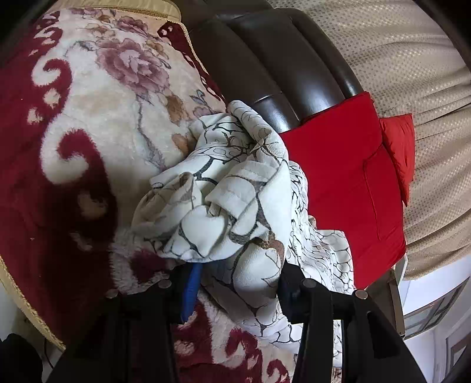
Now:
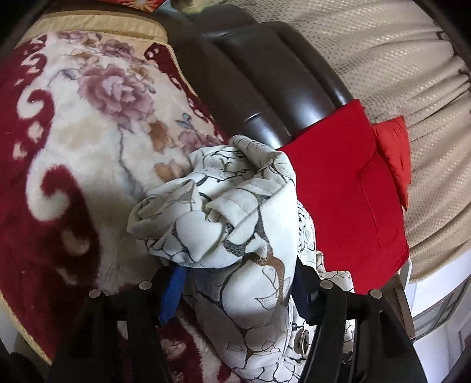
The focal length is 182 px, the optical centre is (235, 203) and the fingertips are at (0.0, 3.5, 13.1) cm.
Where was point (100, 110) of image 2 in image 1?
[118, 80]
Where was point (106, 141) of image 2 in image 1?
[124, 110]
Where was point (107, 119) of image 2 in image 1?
[125, 89]
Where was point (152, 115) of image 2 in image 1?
[168, 88]
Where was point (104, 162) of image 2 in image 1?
[123, 129]
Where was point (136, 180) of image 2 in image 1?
[155, 148]
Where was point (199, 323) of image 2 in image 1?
[210, 293]
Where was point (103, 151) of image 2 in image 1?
[121, 118]
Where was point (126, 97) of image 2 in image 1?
[143, 70]
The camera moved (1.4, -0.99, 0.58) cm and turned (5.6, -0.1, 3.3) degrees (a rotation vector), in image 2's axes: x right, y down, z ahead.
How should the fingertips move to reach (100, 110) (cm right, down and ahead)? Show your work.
In image 1: (118, 80)
Lens distortion: too large to triangulate
Depth by eye: about 13.5 cm
Right of the camera: about -14.4 cm
Down from the camera: about -9.9 cm
From the fingertips = (right, down, depth) - fingertips = (-14.4, -9.9, 13.5) - (0.0, 3.5, 13.1) = (-14.4, -13.4, 0.4) cm
Between the fingers? no
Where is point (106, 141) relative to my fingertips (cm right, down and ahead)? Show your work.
In image 1: (124, 110)
Lens distortion: too large to triangulate
Depth by eye: about 13.2 cm
Right of the camera: about -12.1 cm
Down from the camera: about -5.8 cm
From the fingertips = (right, down, depth) - fingertips = (-12.1, -5.8, 13.2) - (0.0, 3.5, 13.1) = (-12.1, -9.3, 0.1) cm
Between the fingers? no
